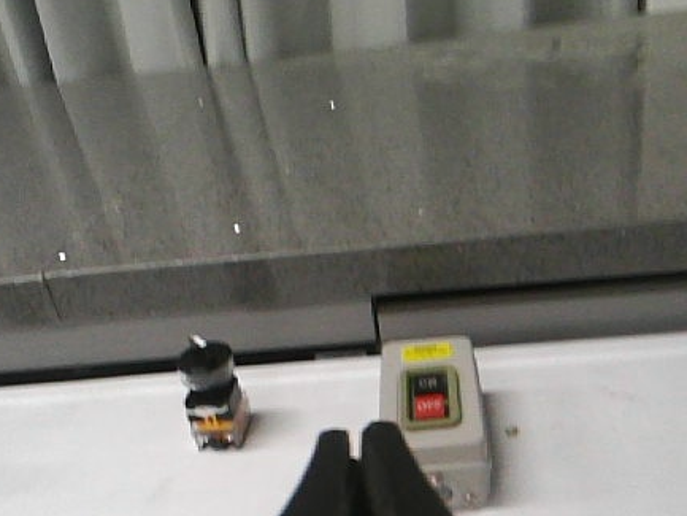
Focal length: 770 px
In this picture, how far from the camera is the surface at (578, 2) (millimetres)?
~1030 millimetres
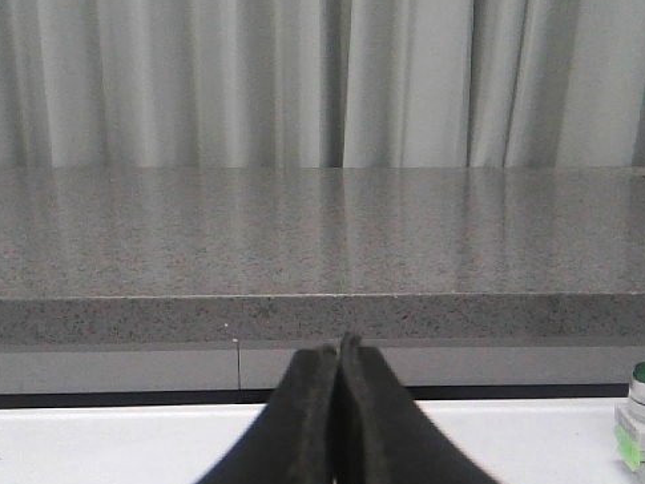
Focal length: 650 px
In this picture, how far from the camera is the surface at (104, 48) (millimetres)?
~1000 millimetres
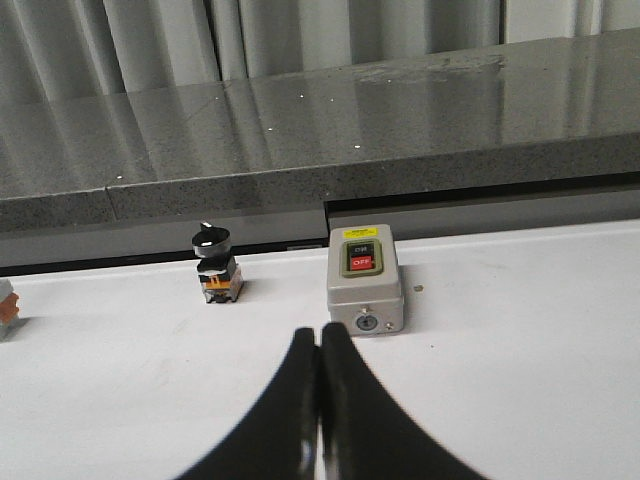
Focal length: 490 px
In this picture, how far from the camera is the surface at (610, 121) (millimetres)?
~482 millimetres
